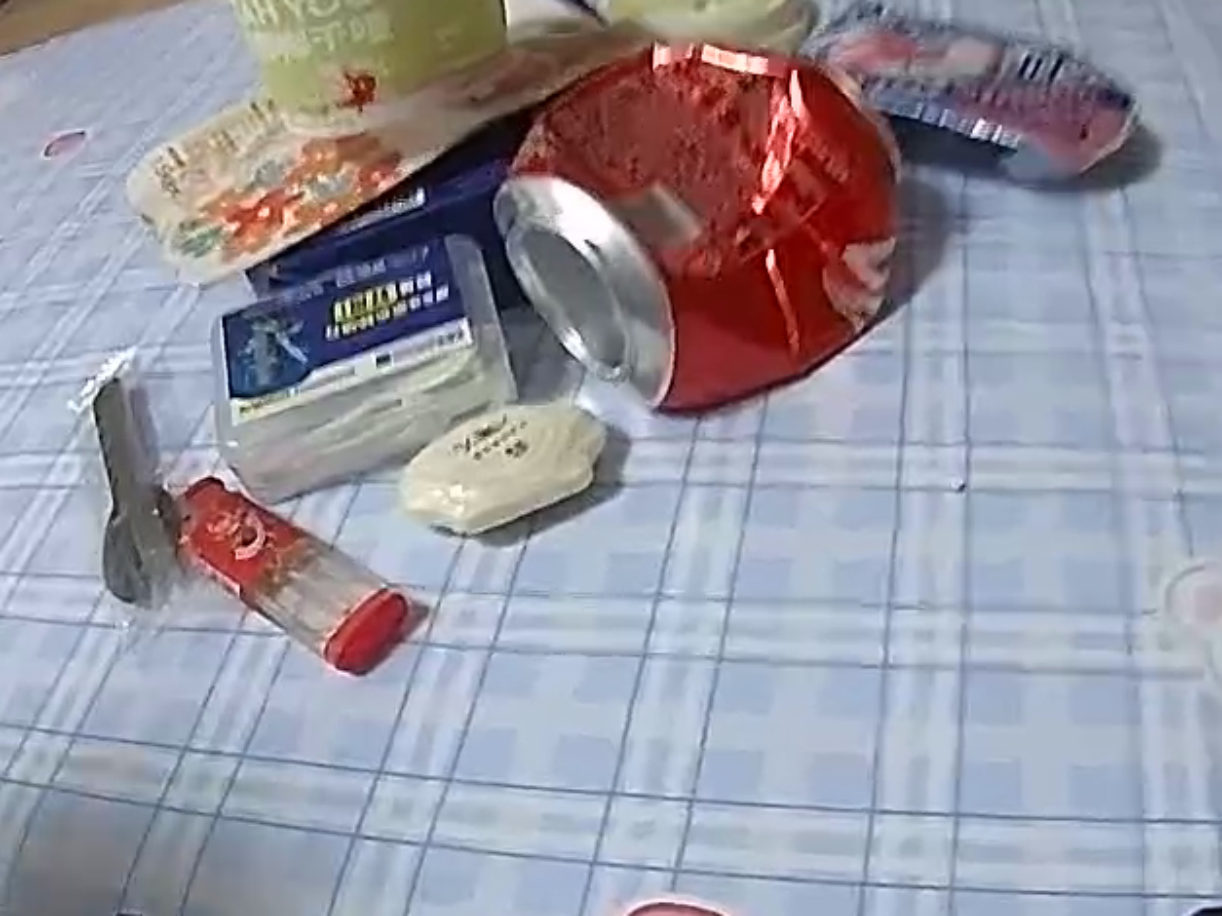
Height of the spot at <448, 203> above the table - 4.5 centimeters
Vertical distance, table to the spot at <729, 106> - 5.2 centimeters
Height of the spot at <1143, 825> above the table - 0.0 centimeters
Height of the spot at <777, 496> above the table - 0.0 centimeters
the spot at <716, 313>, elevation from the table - 2.9 centimeters
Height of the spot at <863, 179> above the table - 3.6 centimeters
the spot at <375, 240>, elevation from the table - 4.1 centimeters
